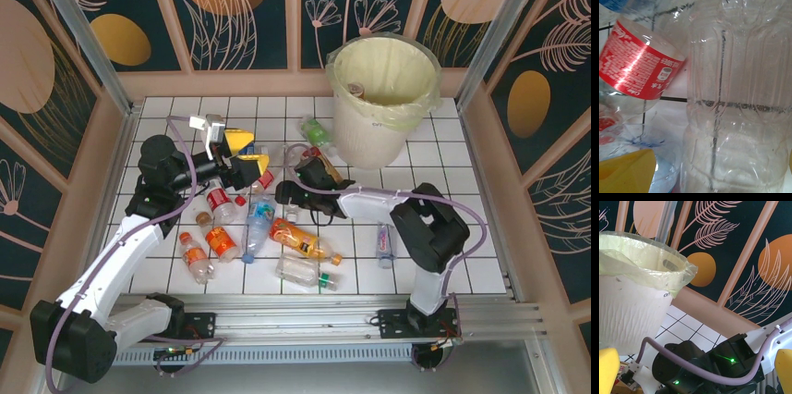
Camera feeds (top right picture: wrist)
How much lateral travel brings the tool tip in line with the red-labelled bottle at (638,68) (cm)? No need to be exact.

Estimate: 6 cm left.

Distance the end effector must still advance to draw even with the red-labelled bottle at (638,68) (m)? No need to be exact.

0.05 m from the fingertips.

